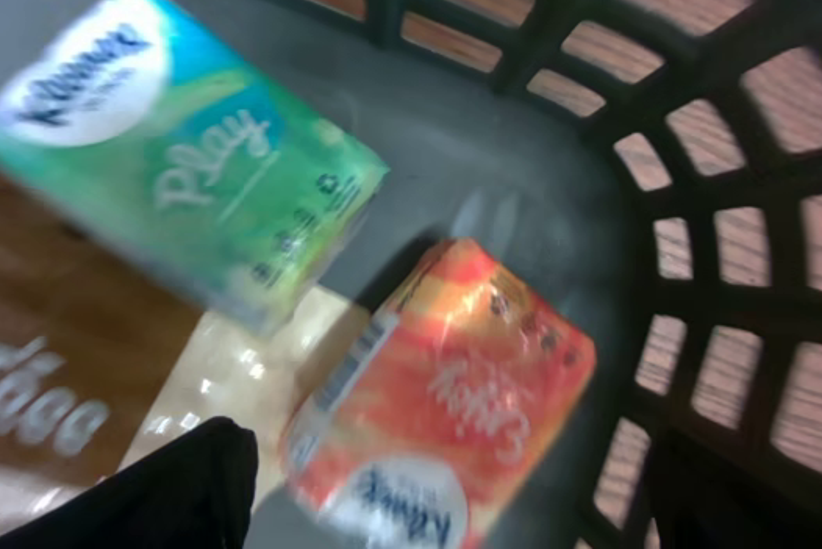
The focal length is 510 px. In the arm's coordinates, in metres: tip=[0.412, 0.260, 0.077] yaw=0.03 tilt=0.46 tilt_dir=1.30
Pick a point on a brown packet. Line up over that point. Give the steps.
Brown packet: pixel (22, 394)
Spot straight below the gripper: (425, 404)
Gap right in the image ≈ -0.091 m
Gap up in the image ≈ 0.004 m
Image right, in the arm's axes = (cos(yaw), sin(yaw)) = (cos(0.03), sin(0.03)) = (1.000, 0.030)
Image up, in the arm's axes = (-sin(yaw), cos(yaw)) = (-0.030, 1.000)
Move = gap right * image right + gap up * image up = -0.091 * (1.000, 0.030) + 0.004 * (-0.030, 1.000) = (-0.091, 0.001) m
New position = tip + move = (0.412, 0.260) + (-0.091, 0.001) = (0.321, 0.261) m
Distance to move = sqrt((-0.091)^2 + 0.001^2) = 0.091 m
Lined up before moving (within 0.02 m)? 0.091 >= 0.02, so no
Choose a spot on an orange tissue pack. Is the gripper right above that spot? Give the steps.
Orange tissue pack: pixel (444, 401)
Spot straight below the gripper: (425, 404)
Gap right in the image ≈ 0.004 m
Gap up in the image ≈ 0.001 m
Image right, in the arm's axes = (cos(yaw), sin(yaw)) = (cos(0.03), sin(0.03)) = (1.000, 0.030)
Image up, in the arm's axes = (-sin(yaw), cos(yaw)) = (-0.030, 1.000)
Move = gap right * image right + gap up * image up = 0.004 * (1.000, 0.030) + 0.001 * (-0.030, 1.000) = (0.004, 0.001) m
New position = tip + move = (0.412, 0.260) + (0.004, 0.001) = (0.416, 0.261) m
Distance to move = sqrt(0.004^2 + 0.001^2) = 0.004 m
Lined up (within 0.02 m)? 0.004 < 0.02, so yes
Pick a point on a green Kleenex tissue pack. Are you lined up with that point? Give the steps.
Green Kleenex tissue pack: pixel (178, 158)
Spot straight below the gripper: (425, 404)
Gap right in the image ≈ -0.056 m
Gap up in the image ≈ 0.057 m
Image right, in the arm's axes = (cos(yaw), sin(yaw)) = (cos(0.03), sin(0.03)) = (1.000, 0.030)
Image up, in the arm's axes = (-sin(yaw), cos(yaw)) = (-0.030, 1.000)
Move = gap right * image right + gap up * image up = -0.056 * (1.000, 0.030) + 0.057 * (-0.030, 1.000) = (-0.058, 0.055) m
New position = tip + move = (0.412, 0.260) + (-0.058, 0.055) = (0.354, 0.315) m
Distance to move = sqrt((-0.058)^2 + 0.055^2) = 0.080 m
Lined up (within 0.02 m)? 0.080 >= 0.02, so no
